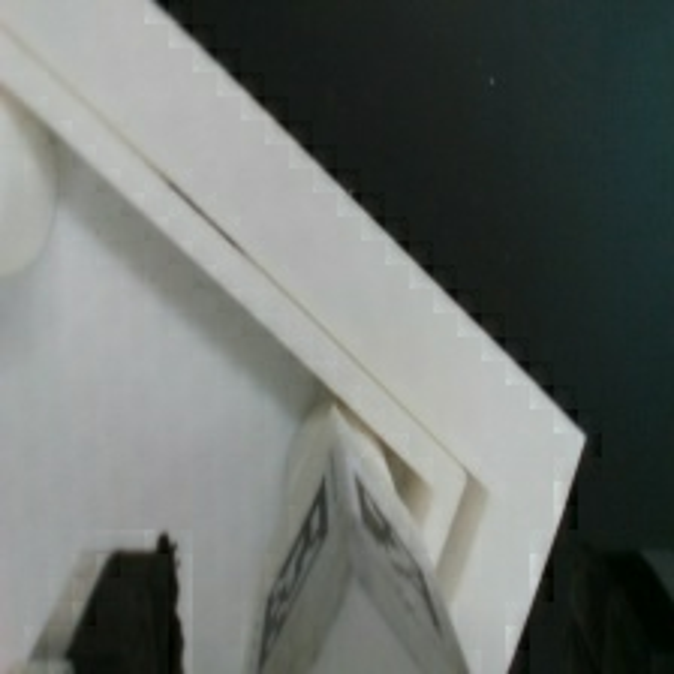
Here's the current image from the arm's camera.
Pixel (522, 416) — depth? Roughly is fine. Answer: 13 cm
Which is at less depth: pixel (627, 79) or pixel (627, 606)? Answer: pixel (627, 606)
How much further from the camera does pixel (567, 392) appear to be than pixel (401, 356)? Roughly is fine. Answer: 3 cm
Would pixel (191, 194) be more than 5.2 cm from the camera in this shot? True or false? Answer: true
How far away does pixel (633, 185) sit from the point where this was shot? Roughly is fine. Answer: 15 cm
